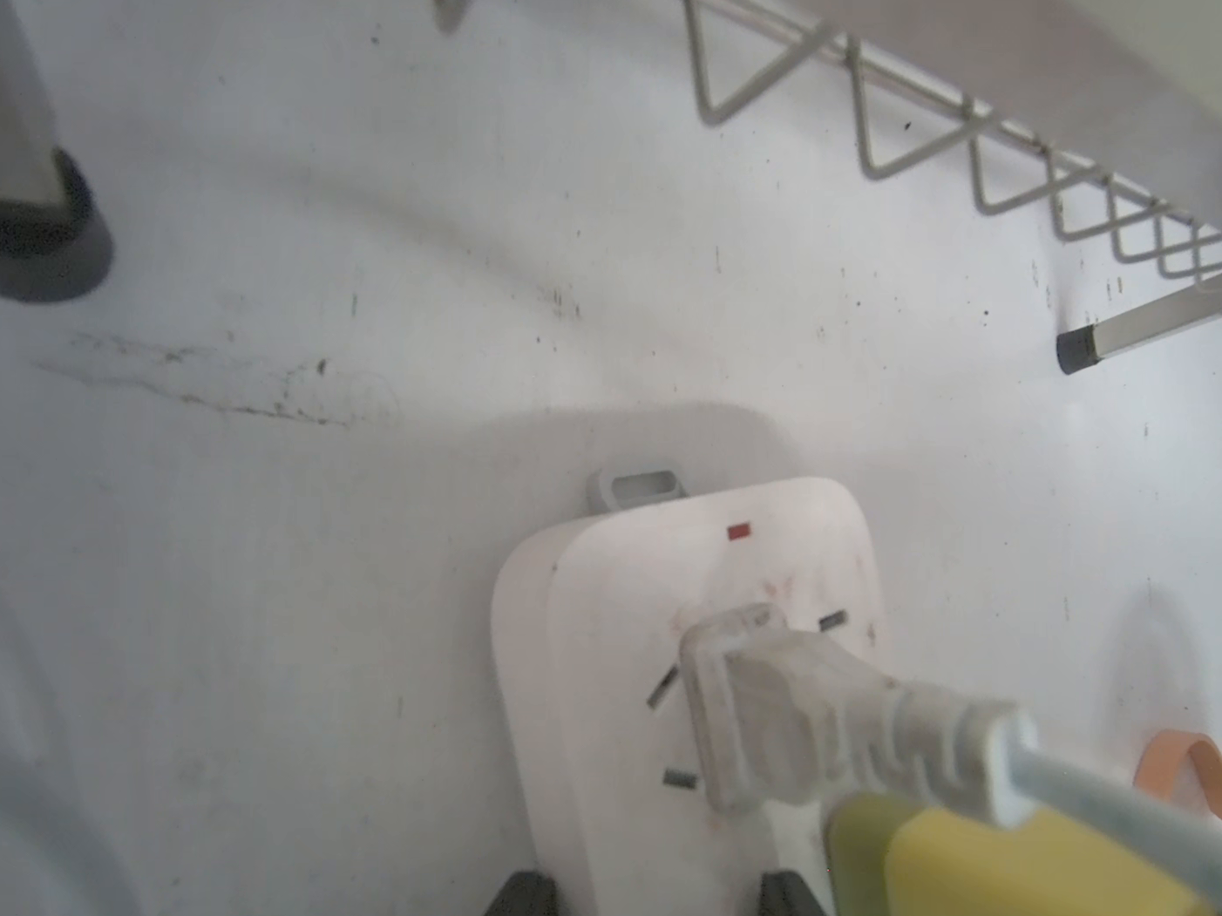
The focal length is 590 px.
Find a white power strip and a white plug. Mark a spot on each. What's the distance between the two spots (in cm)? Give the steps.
White power strip: at (605, 588), depth ~ 9.8 cm
White plug: at (809, 726), depth ~ 9.0 cm
Gap in the image plane ~ 3.6 cm
Depth gap = 9.8 - 9.0 = 0.8 cm
Straight-line distance = sqrt(gap in the image plane**2 + depth gap**2) = sqrt(3.6**2 + 0.8**2) = 3.7 cm
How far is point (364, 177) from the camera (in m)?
0.10
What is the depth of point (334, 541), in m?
0.10
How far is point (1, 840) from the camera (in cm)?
7.4
